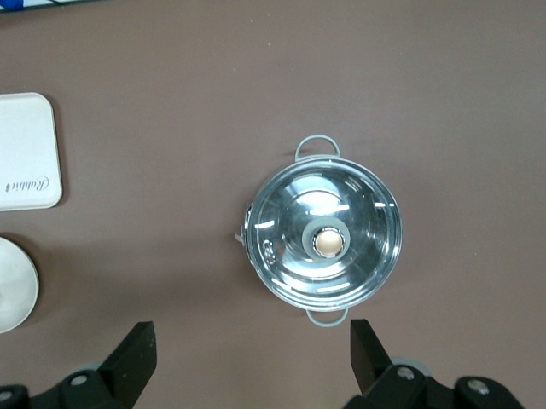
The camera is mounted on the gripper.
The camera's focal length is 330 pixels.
* **the pot at x=321, y=236 horizontal offset from tool tip:** right by 7.9 cm
* **distance from camera to the pot at x=321, y=236:** 46.6 cm
